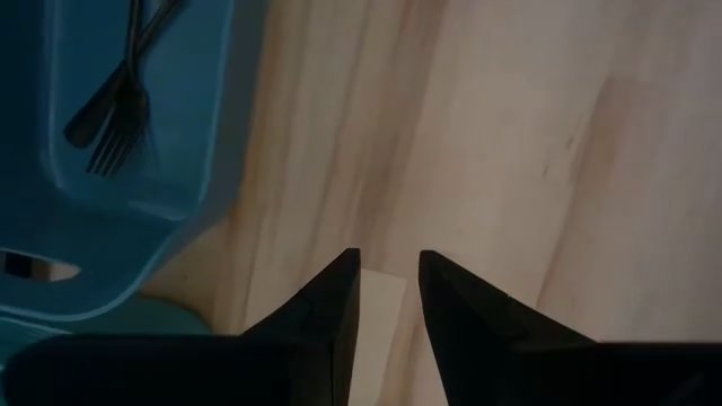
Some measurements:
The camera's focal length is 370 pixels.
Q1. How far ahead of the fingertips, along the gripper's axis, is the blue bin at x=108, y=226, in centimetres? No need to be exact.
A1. 13cm.

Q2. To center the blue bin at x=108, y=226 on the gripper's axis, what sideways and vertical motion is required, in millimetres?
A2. Left: 185mm and down: 42mm.

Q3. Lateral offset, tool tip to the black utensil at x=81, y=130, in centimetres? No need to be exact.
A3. Left: 22cm.

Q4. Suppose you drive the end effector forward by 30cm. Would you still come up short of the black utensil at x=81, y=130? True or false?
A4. False.

